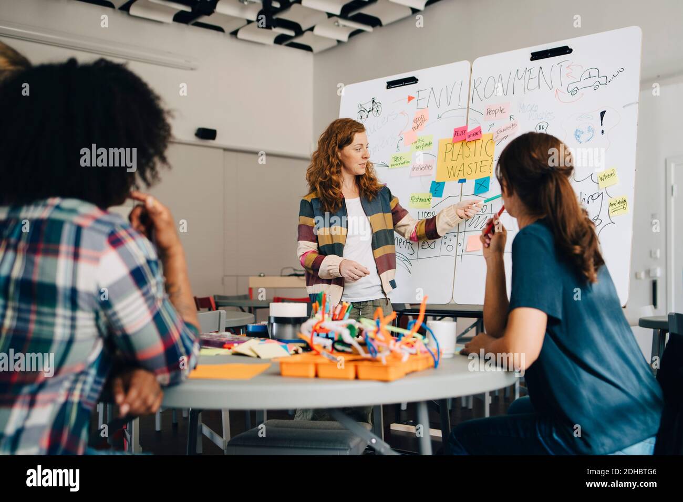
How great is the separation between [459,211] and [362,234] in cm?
51

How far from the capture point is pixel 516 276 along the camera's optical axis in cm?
141

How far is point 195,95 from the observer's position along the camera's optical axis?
7188mm

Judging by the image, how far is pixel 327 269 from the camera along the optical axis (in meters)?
2.70

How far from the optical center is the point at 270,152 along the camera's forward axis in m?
7.84

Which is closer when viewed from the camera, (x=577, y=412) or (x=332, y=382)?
(x=332, y=382)

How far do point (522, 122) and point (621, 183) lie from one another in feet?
1.92

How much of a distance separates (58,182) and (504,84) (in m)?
2.54

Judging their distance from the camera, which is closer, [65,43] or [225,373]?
[225,373]

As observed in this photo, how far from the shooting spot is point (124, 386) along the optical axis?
1.11 metres

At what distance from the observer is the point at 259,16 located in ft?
21.3

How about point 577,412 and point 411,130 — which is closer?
point 577,412

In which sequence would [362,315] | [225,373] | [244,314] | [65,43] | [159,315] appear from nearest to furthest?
[159,315], [225,373], [362,315], [244,314], [65,43]

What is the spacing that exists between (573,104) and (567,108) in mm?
35

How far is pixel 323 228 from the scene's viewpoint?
286 centimetres

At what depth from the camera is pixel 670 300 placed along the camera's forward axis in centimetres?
484

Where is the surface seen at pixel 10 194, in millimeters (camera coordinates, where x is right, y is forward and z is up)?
(-591, 1091, 102)

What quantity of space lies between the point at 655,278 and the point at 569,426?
13.3ft

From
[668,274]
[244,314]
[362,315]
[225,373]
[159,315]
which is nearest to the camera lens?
[159,315]

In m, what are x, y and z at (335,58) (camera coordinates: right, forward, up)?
(-0.07, 7.87, 2.49)

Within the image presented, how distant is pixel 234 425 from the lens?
388 cm

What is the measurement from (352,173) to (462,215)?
57 cm

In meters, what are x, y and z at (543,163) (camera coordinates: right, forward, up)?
(0.50, 1.50, 0.22)
